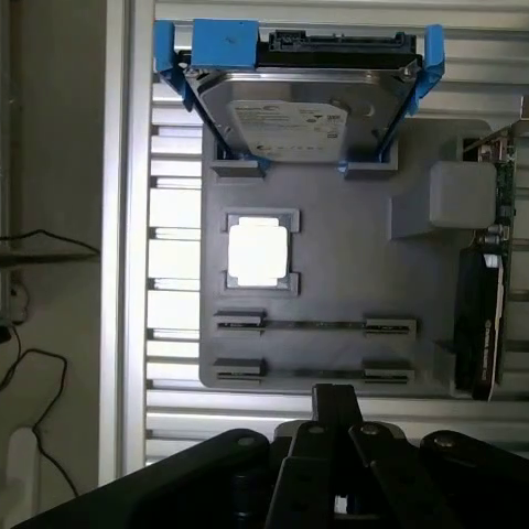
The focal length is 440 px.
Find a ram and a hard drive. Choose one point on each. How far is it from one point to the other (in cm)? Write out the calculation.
Ram: at (314, 324), depth ≈ 32.8 cm
Hard drive: at (301, 122), depth ≈ 23.1 cm
Gap across the image ≈ 12.0 cm
Depth gap = 32.8 - 23.1 = 9.7 cm
Total distance = √(gap across the image² + depth gap²) = √(12.0² + 9.7²) = 15.4 cm
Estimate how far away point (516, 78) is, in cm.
32.8
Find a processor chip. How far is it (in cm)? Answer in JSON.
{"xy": [258, 249], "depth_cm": 31.5}
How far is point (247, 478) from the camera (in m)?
0.095
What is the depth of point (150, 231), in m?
0.342
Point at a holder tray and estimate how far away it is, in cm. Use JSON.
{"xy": [323, 277], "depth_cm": 32.7}
